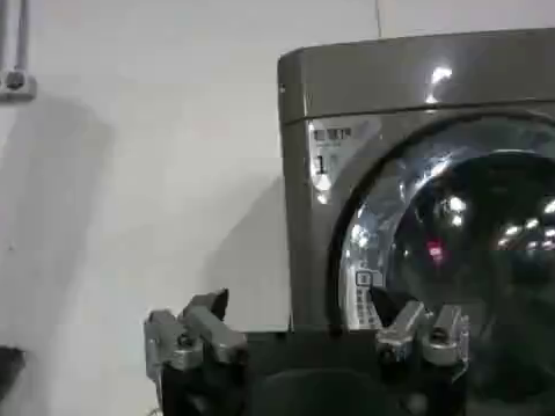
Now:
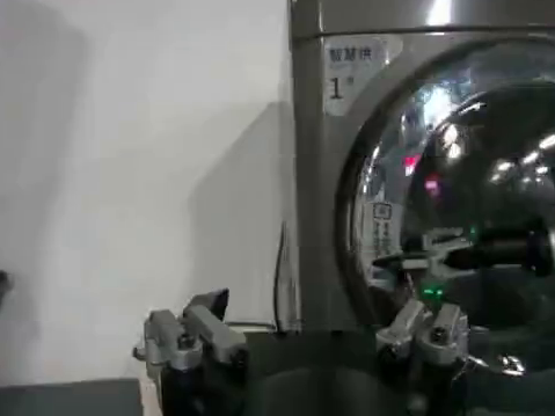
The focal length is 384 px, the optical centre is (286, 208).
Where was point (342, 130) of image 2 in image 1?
[328, 203]
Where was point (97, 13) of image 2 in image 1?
[124, 105]
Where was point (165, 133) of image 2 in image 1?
[179, 209]
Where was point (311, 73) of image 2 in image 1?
[298, 153]
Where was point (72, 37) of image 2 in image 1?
[100, 126]
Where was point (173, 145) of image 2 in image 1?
[186, 220]
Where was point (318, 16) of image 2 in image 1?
[303, 103]
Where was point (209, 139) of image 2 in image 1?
[220, 213]
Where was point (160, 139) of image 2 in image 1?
[175, 215]
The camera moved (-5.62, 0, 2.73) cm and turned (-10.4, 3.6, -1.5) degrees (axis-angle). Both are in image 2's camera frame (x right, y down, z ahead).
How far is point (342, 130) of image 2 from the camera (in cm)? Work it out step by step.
Match in image 1: (328, 203)
Lens distortion: small
Corrected for the turn = (328, 203) rotated by (10.4, -3.6, 1.5) degrees = (305, 133)
Disparity in x = 305 - 342 = -37 px
Pixels from centre = 305 - 286 = 19 px
Depth = (focal length × move right - pixels from centre × move ahead) / disparity = (384 × (-5.62) - 19 × 2.73) / (-37) = (-2158.08 - 51.87) / (-37) = -2209.95 / (-37) = 59.7 cm
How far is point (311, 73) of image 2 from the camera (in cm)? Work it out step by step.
Match in image 1: (298, 153)
Lens distortion: small
Corrected for the turn = (298, 153) rotated by (10.4, -3.6, 1.5) degrees = (276, 79)
Disparity in x = 276 - 311 = -35 px
Pixels from centre = 276 - 286 = -10 px
Depth = (focal length × move right - pixels from centre × move ahead) / disparity = (384 × (-5.62) - (-10) × 2.73) / (-35) = (-2158.08 - (-27.3)) / (-35) = -2130.78 / (-35) = 60.9 cm
